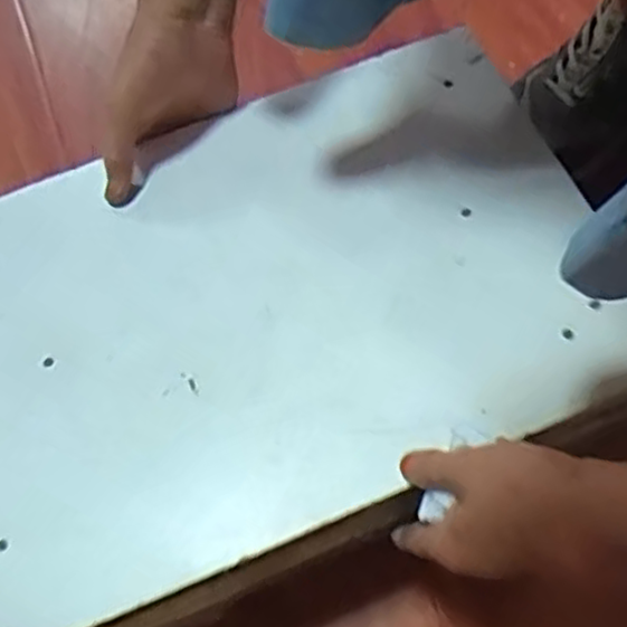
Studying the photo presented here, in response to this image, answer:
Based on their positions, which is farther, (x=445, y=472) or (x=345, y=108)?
(x=345, y=108)

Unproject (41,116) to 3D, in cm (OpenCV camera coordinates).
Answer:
(-25.8, -18.2, 79.5)

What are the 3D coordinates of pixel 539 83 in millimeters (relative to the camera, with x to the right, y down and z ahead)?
(196, -193, 689)

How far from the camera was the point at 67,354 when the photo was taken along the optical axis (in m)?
0.494

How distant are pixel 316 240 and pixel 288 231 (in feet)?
0.065

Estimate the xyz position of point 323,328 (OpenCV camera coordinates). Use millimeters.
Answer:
(7, 11, 480)

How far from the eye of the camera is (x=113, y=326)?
19.88 inches

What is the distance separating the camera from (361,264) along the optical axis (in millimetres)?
497

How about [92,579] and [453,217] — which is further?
[453,217]

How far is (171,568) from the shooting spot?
1.353 ft

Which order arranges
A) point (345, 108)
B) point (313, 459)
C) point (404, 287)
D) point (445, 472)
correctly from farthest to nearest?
point (345, 108)
point (404, 287)
point (313, 459)
point (445, 472)

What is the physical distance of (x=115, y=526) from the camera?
0.427m

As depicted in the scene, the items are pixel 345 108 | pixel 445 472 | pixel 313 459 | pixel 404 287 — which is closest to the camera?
pixel 445 472

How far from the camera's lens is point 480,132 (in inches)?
21.06

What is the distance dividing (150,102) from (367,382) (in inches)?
9.09

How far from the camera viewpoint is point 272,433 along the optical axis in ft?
1.471

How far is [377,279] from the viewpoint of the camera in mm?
492

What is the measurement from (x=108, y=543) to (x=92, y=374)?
11.3 centimetres

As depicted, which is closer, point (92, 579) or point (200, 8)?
point (92, 579)

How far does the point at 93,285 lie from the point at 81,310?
18 millimetres

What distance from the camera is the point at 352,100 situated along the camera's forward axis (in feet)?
1.839

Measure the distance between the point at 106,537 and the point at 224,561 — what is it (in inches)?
2.72

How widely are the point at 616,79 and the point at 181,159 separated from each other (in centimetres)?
35.1
